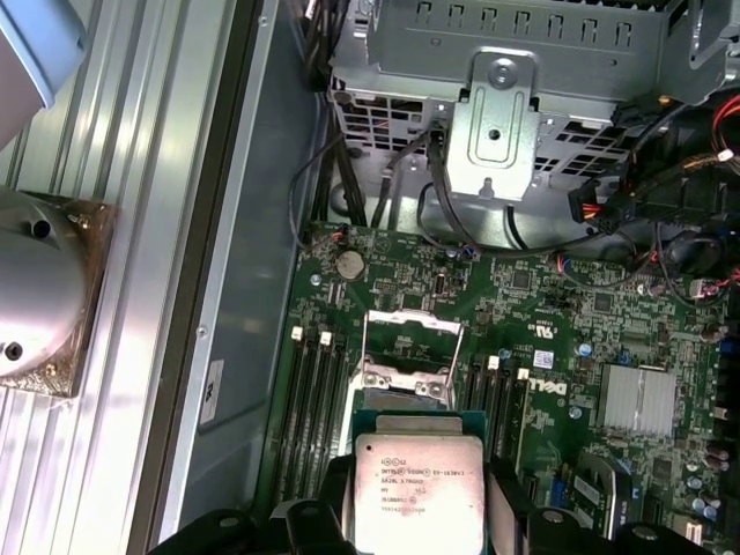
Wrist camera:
Point [50, 347] from the cpu cover located at [399, 379], distance? (Unit: cm) Roughly is fine. Write numbers in words. Answer: twenty-seven centimetres
Point [424, 374] from point [318, 528], distance? (Unit: cm) Roughly is fine. Write numbers in words. Answer: twenty-two centimetres
Point [88, 83] from point [249, 293], distance? (Unit: cm) Roughly is fine. Write numbers in words. Answer: twenty-nine centimetres
Point [457, 350] from point [150, 386], distance? (Unit: cm) Roughly is fine. Write numbers in words. Answer: twenty-four centimetres
Depth of the cpu cover located at [399, 379] from the viewer? (Unit: cm) Roughly is fine. Write numbers in words. Answer: thirty-two centimetres
If I'm looking through this camera, how far away is point [88, 83]? (Unit: cm) Roughly is fine. Write numbers in words. Answer: thirty-nine centimetres
Tell me the depth offset from point [249, 293] to point [424, 374]. (Unit: cm) Roughly is fine. Write numbers in words. Answer: six centimetres
